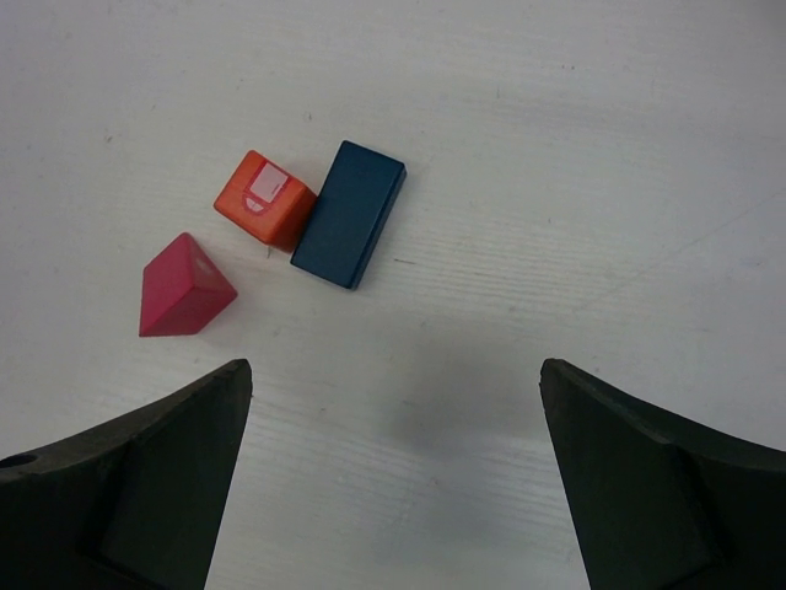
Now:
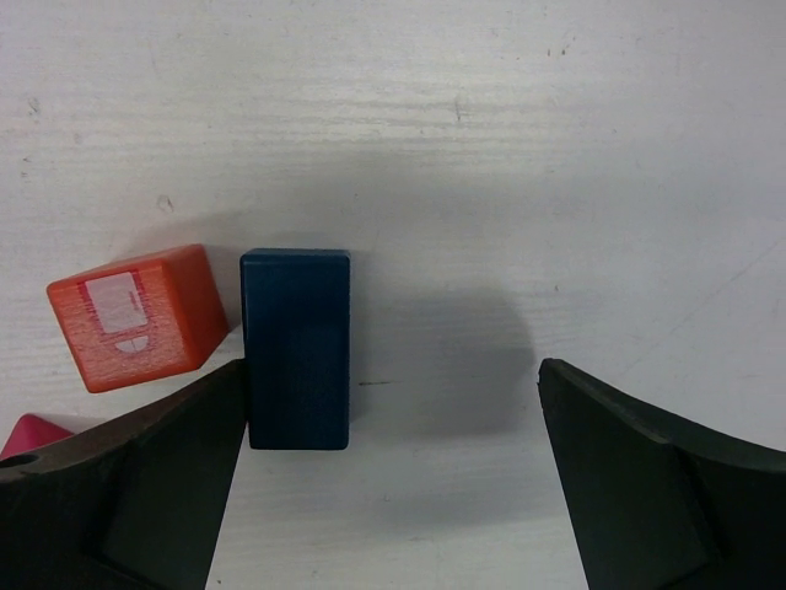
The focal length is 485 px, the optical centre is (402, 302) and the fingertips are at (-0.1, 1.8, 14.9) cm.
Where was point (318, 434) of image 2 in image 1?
[338, 270]
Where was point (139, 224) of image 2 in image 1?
[289, 126]
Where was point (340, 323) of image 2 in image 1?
[383, 199]
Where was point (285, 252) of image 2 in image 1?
[368, 153]
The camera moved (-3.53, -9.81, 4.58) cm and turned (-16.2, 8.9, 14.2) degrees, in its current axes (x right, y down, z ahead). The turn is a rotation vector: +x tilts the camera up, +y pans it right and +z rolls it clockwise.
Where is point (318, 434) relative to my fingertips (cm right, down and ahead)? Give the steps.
In image 1: (338, 270)
Lens distortion: small
Corrected for the turn = (338, 270) rotated by (16.2, -8.9, -14.2) degrees = (229, 152)
Disparity in y = 152 - 434 = -282 px
Pixels from centre = 152 - 302 = -150 px
Depth = (focal length * move down - pixels from centre * move ahead) / disparity = (485 * (-9.81) - (-150) * 4.58) / (-282) = (-4757.85 - (-687)) / (-282) = -4070.85 / (-282) = 14.4 cm
Right of the camera = (x - centre x) * depth / focal length = (318 - 402) * 14.4 / 485 = -2.5 cm
Down from the camera = (y - centre y) * depth / focal length = (434 - 302) * 14.4 / 485 = 3.9 cm
Offset = (right, down, depth) - fingertips = (-2.5, 3.9, 14.4) - (-0.1, 1.8, 14.9) = (-2.4, 2.1, -0.5) cm
Is that point where the fingertips would close? maybe
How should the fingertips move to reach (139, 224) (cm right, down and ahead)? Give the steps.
In image 1: (289, 126)
Lens distortion: small
Corrected for the turn = (289, 126) rotated by (16.2, -8.9, -14.2) degrees = (111, -15)
Disparity in y = -15 - 224 = -239 px
Pixels from centre = -15 - 302 = -317 px
Depth = (focal length * move down - pixels from centre * move ahead) / disparity = (485 * (-9.81) - (-317) * 4.58) / (-239) = (-4757.85 - (-1451.86)) / (-239) = -3305.99 / (-239) = 13.8 cm
Right of the camera = (x - centre x) * depth / focal length = (139 - 402) * 13.8 / 485 = -7.5 cm
Down from the camera = (y - centre y) * depth / focal length = (224 - 302) * 13.8 / 485 = -2.2 cm
Offset = (right, down, depth) - fingertips = (-7.5, -2.2, 13.8) - (-0.1, 1.8, 14.9) = (-7.4, -4.0, -1.1) cm
Is that point where the fingertips would close? no
